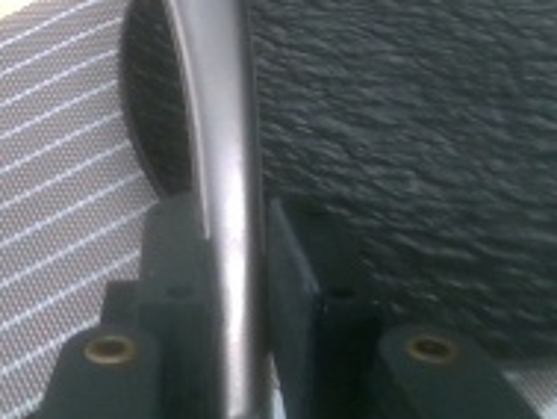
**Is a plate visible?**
Yes

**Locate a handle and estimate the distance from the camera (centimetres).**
(219, 151), 9.6 centimetres

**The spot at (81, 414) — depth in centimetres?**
6.0

